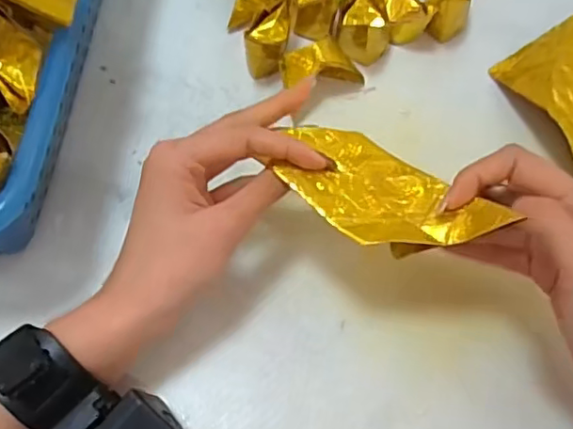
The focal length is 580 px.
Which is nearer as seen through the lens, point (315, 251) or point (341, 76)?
point (315, 251)

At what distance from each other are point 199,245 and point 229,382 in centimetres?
9.2

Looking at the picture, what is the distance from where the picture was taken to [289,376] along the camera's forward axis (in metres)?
0.33

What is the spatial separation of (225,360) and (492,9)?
338mm

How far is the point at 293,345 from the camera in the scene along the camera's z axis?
1.100ft

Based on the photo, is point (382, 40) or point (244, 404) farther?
point (382, 40)

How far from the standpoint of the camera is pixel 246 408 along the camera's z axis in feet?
1.05

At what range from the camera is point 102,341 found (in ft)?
0.90

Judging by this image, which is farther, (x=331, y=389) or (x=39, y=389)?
(x=331, y=389)

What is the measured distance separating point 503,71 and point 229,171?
0.22 meters

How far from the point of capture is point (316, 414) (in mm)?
318

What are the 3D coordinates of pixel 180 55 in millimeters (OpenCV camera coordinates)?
(-79, -117, 438)

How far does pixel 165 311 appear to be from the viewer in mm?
285

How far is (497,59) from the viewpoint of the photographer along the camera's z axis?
1.436ft

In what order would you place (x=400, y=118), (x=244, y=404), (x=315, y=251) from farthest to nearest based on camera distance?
(x=400, y=118) > (x=315, y=251) > (x=244, y=404)

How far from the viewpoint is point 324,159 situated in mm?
302

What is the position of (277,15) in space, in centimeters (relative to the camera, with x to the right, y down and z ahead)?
(-0.7, -13.9, 42.1)

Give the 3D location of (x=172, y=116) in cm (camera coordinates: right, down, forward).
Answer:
(-7.8, -6.6, 40.3)

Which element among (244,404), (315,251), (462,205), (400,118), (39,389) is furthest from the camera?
(400,118)

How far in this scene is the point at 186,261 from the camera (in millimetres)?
282

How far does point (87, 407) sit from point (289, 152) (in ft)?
0.53

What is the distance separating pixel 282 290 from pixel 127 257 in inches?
4.01

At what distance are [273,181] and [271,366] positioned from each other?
10.8 cm
